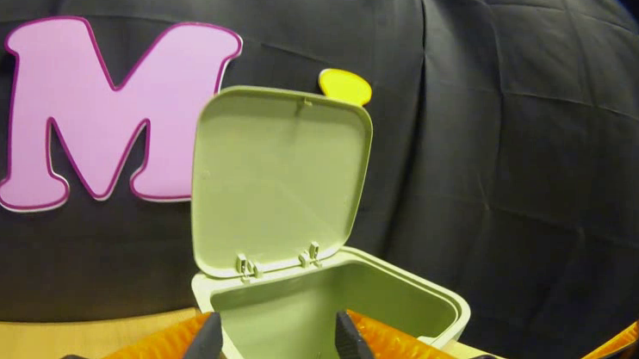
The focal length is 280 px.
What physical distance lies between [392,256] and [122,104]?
858mm

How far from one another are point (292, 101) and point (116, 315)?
507 millimetres

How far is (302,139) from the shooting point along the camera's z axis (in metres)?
0.25

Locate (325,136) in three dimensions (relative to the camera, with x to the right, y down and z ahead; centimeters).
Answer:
(0.6, -4.7, 26.4)

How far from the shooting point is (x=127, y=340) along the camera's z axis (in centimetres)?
33.3

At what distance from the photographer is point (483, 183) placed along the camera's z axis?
71.4cm

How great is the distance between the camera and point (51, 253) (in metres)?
0.24

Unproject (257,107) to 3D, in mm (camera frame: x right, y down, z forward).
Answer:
(-49, -67, 213)

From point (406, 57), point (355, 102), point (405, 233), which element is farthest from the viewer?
point (405, 233)

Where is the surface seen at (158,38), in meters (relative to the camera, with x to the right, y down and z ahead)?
(-0.210, -0.228, 0.285)

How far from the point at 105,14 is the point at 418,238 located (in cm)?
95.8

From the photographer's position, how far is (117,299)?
33.5cm

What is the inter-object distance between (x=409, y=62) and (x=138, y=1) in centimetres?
65.8

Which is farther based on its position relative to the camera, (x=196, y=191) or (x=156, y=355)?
(x=196, y=191)

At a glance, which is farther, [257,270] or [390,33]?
[390,33]

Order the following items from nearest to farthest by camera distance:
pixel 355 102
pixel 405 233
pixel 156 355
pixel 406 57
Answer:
pixel 156 355, pixel 355 102, pixel 406 57, pixel 405 233

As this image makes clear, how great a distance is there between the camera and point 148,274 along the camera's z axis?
36.8cm

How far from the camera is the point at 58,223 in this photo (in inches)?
9.83

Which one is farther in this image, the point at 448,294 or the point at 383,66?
the point at 383,66

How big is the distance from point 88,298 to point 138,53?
1.471 ft

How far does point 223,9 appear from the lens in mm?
332

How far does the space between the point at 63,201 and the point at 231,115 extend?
0.29m

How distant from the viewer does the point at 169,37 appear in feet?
0.97
